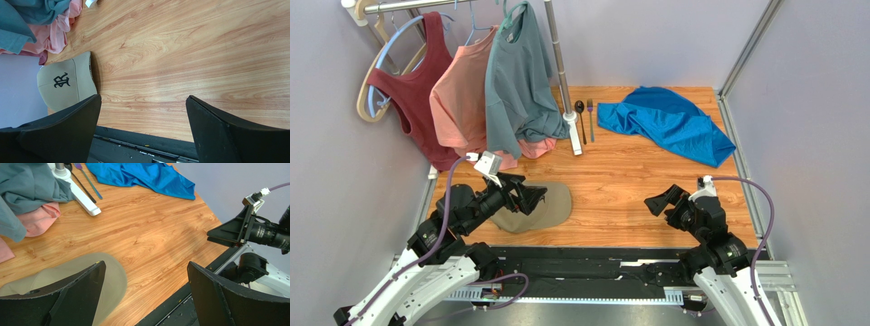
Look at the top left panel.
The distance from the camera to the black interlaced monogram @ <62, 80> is 43 cm.
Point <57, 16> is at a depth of 52 cm.
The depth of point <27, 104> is 71 cm.
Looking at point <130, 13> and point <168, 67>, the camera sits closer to point <168, 67>.
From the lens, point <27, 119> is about 71 cm away.
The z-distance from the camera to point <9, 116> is 67 cm.
